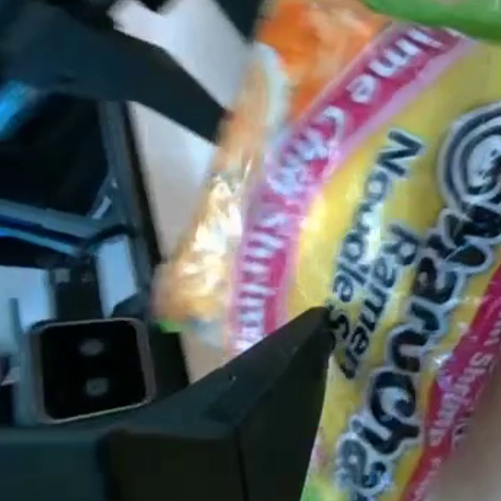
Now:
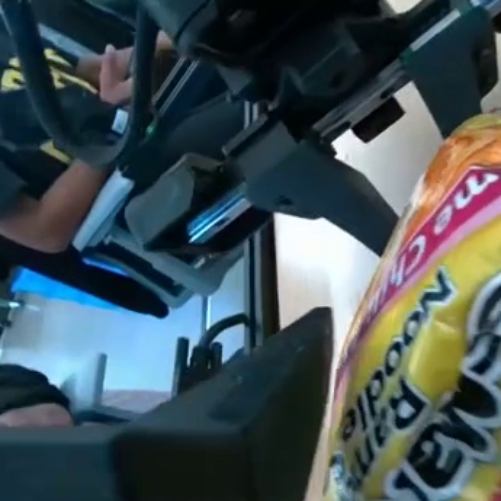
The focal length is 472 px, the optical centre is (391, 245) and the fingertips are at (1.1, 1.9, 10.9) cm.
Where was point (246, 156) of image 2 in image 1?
[10, 33]
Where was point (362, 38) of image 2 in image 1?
out of view
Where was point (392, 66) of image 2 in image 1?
out of view
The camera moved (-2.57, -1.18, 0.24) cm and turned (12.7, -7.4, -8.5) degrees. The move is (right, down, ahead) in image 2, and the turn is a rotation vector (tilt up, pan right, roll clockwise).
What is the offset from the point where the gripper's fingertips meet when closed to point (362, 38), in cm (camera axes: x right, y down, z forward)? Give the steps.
Match in image 1: out of view, so can't triangulate
Estimated depth ~ 14.2 cm
Right of the camera = (x - centre x) * depth / focal length = (362 - 391) * 14.2 / 472 = -0.9 cm
Down from the camera = (y - centre y) * depth / focal length = (38 - 245) * 14.2 / 472 = -6.2 cm
From the fingertips = (right, down, depth) - fingertips = (-0.9, -6.2, 14.2) - (1.1, 1.9, 10.9) = (-2.0, -8.1, 3.3) cm
Would closing now pinch that exact spot? no
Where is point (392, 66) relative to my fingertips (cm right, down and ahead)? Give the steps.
Match in image 1: out of view, so can't triangulate
Estimated depth ~ 14.9 cm
Right of the camera = (x - centre x) * depth / focal length = (392 - 391) * 14.9 / 472 = 0.0 cm
Down from the camera = (y - centre y) * depth / focal length = (66 - 245) * 14.9 / 472 = -5.7 cm
From the fingertips = (right, down, depth) - fingertips = (0.0, -5.7, 14.9) - (1.1, 1.9, 10.9) = (-1.1, -7.6, 4.0) cm
Would closing now pinch that exact spot? no
